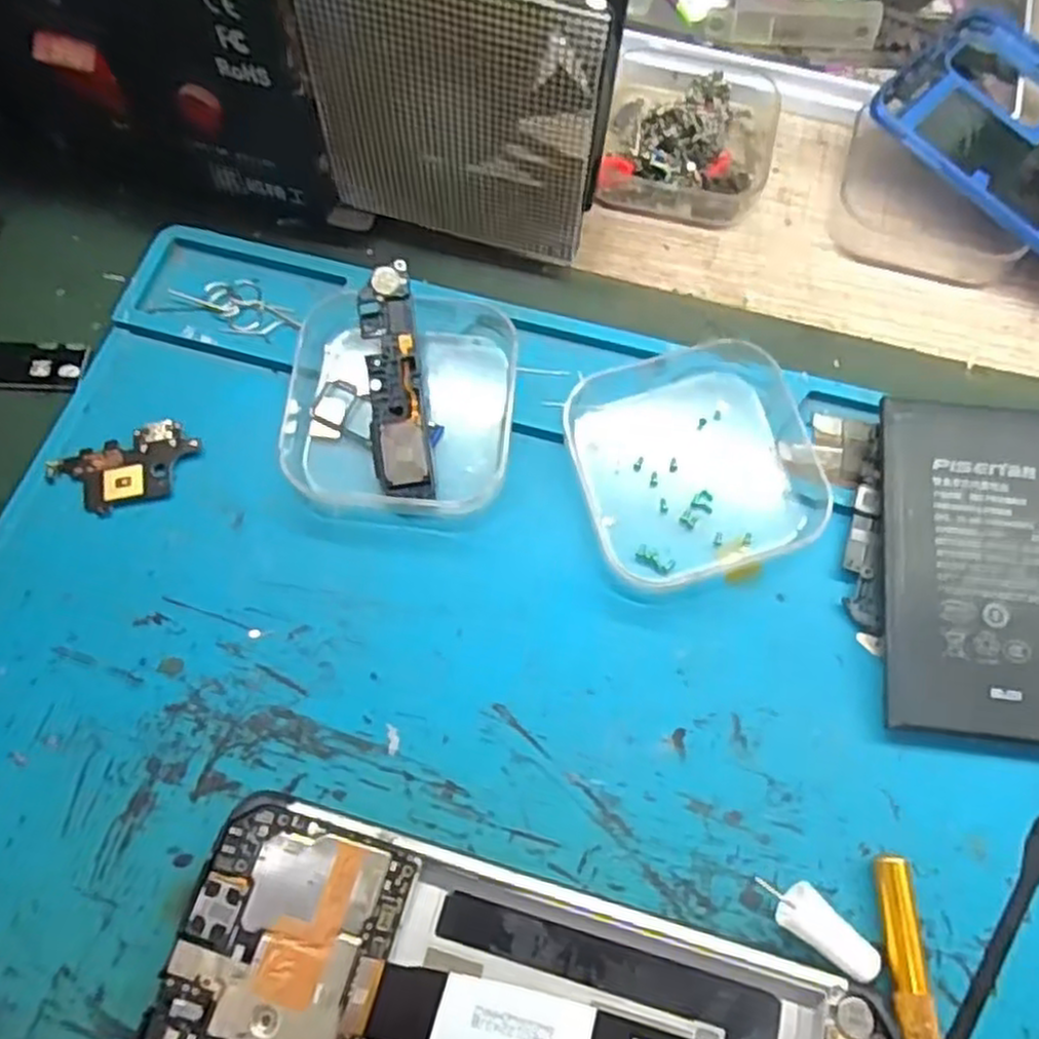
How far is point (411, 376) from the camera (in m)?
0.206
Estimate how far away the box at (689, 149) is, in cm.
26.8
